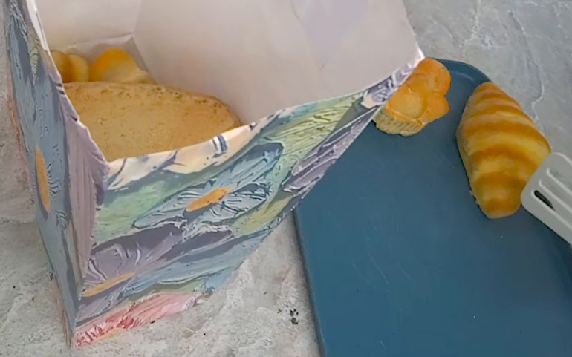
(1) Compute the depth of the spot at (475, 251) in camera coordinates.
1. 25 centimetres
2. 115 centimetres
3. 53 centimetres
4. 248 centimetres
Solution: 3
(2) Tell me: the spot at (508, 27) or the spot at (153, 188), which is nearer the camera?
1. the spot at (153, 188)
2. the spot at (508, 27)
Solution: 1
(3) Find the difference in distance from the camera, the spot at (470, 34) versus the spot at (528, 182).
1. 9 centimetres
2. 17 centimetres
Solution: 2
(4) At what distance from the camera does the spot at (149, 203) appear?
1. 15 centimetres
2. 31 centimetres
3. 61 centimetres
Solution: 1
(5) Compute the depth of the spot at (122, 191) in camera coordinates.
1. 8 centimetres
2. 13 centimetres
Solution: 2
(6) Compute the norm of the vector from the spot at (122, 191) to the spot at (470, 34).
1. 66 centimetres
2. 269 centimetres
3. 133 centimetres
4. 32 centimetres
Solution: 1
